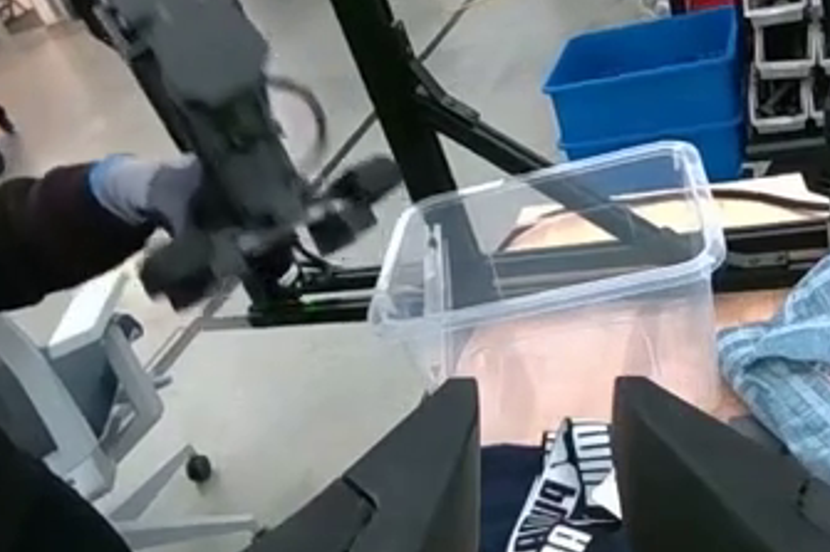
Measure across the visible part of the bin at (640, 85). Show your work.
Physical size ≈ 50.8 cm
Edge pixels: (554, 103), (740, 93)
Size in pixels = √((740 − 554)² + (103 − 93)²) = 186 px
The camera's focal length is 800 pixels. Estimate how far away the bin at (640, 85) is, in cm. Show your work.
Depth = focal length × physical size / size in pixels = 800 × 50.8 / 186 = 218.5 cm
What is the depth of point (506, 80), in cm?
344.5
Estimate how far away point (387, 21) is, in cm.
65.0
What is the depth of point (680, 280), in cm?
51.1
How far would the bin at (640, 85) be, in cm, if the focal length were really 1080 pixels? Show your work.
Depth = focal length × physical size / size in pixels = 1080 × 50.8 / 186 = 295.0 cm
